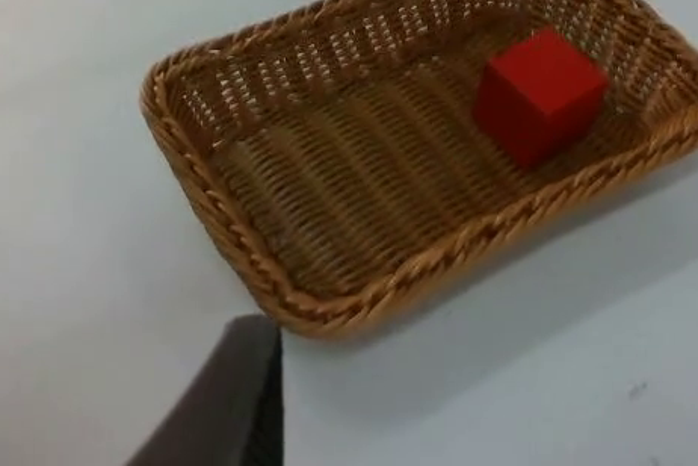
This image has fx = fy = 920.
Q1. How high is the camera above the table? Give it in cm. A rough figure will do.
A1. 43 cm

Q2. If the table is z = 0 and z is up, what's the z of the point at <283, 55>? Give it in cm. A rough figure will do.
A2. 5 cm

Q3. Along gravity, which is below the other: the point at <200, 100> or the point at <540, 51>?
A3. the point at <200, 100>

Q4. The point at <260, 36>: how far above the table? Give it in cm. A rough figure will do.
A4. 7 cm

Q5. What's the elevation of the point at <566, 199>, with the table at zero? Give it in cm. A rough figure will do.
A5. 6 cm

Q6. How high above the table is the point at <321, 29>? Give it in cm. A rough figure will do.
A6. 6 cm

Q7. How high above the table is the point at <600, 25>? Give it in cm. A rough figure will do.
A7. 4 cm

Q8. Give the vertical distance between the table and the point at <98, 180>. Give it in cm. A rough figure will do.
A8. 0 cm

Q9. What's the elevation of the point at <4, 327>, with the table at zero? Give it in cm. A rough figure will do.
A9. 0 cm

